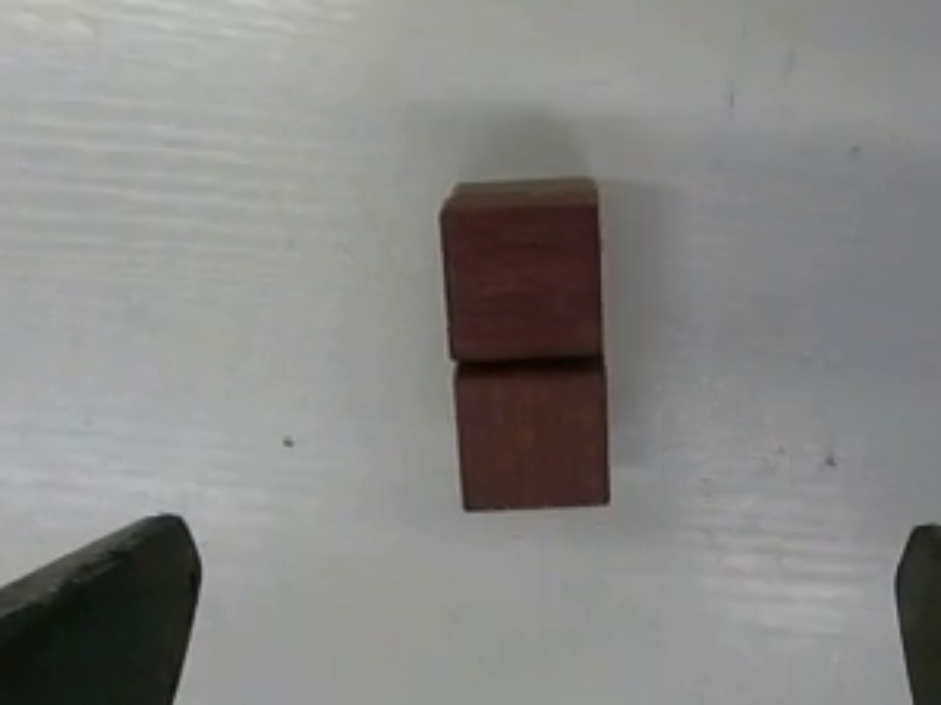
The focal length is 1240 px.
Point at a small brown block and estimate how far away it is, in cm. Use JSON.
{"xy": [520, 243], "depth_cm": 23.2}
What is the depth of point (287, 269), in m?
0.261
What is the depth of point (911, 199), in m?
0.262
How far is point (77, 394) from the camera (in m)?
0.268
